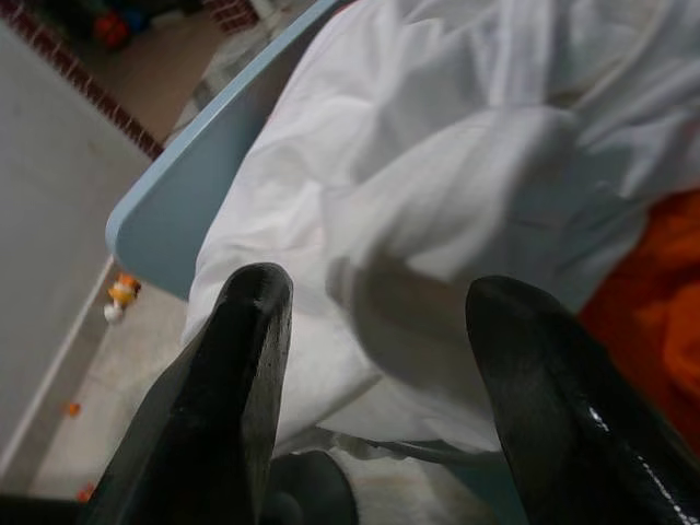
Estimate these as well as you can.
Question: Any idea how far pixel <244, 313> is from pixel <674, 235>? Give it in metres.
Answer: Roughly 0.20 m.

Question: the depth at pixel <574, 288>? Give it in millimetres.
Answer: About 182 mm.

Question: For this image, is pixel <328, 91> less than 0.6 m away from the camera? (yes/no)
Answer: Yes.

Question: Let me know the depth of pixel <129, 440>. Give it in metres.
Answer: Looks like 0.06 m.

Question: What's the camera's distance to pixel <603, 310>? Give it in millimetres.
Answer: Approximately 182 mm.

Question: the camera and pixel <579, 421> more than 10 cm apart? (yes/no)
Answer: No.

